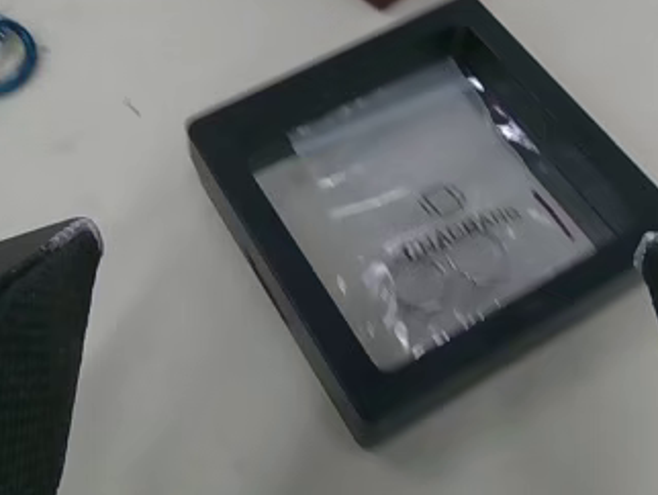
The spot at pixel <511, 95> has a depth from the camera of 0.163 m.
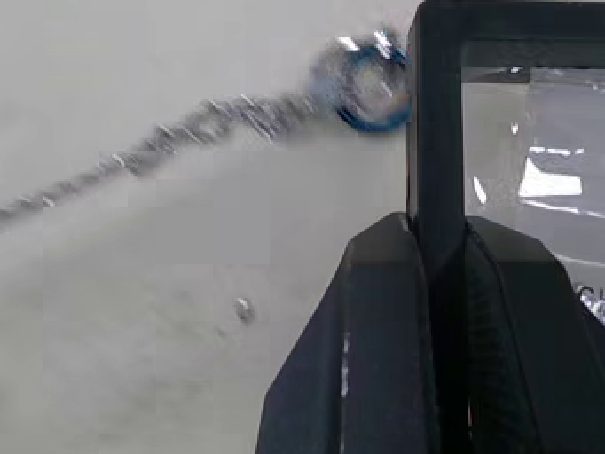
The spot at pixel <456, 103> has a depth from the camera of 0.100 m.
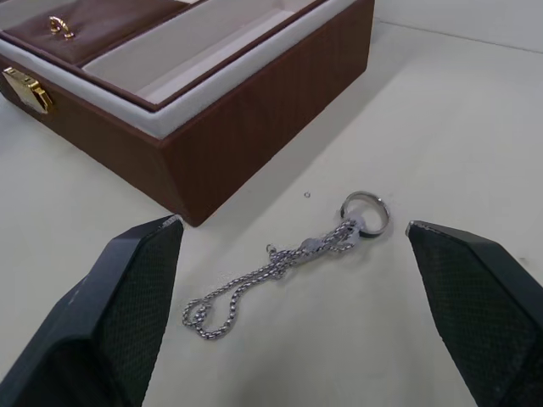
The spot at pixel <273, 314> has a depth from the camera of 0.125 m.
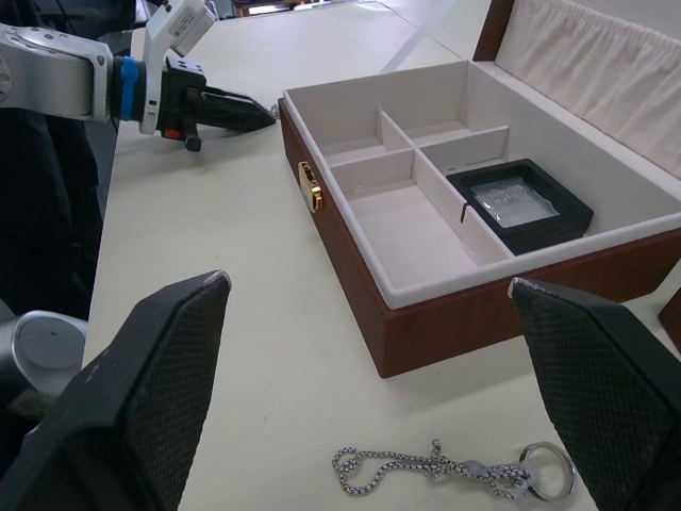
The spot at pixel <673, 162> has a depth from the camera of 0.230 m.
